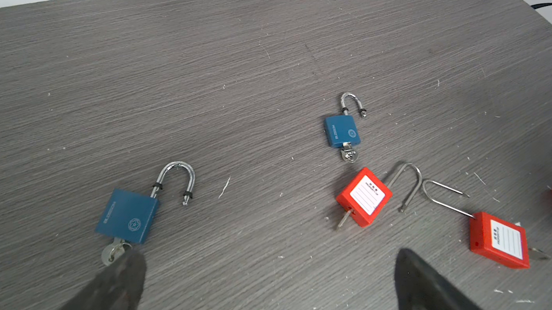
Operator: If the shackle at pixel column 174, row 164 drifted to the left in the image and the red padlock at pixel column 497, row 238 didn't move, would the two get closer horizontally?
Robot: no
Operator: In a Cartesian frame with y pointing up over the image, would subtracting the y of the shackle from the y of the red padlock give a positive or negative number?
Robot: negative
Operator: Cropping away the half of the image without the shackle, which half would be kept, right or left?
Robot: left
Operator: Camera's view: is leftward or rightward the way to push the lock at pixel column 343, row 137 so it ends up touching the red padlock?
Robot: rightward
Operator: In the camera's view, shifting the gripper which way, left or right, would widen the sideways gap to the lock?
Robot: left
